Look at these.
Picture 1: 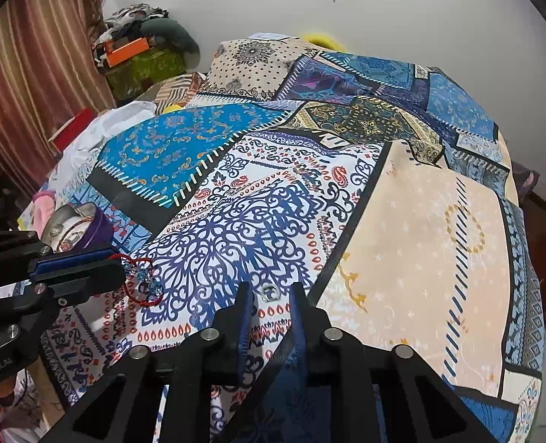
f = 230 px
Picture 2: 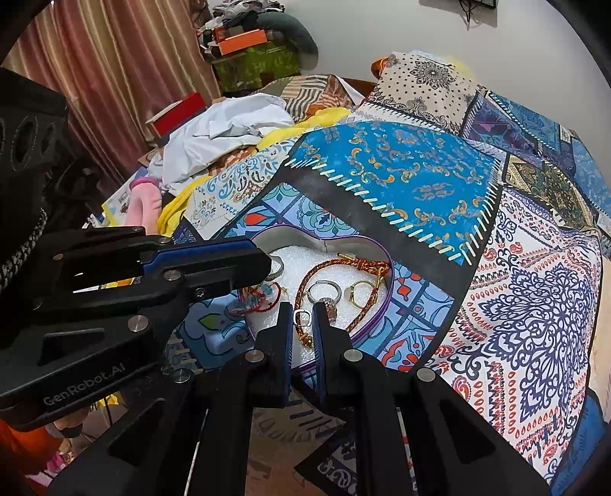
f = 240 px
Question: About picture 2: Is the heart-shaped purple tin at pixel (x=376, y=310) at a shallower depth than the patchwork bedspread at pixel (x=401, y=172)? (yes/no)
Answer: yes

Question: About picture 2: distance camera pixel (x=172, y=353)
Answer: Around 6.1 inches.

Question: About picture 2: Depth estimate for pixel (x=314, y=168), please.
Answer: It's about 8.8 inches away.

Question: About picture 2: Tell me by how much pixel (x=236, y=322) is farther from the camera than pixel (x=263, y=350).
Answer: Pixel (x=236, y=322) is farther by 3.3 inches.

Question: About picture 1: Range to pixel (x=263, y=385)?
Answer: Looks like 3.6 inches.

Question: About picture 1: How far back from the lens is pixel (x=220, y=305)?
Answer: Looks like 4.6 inches.

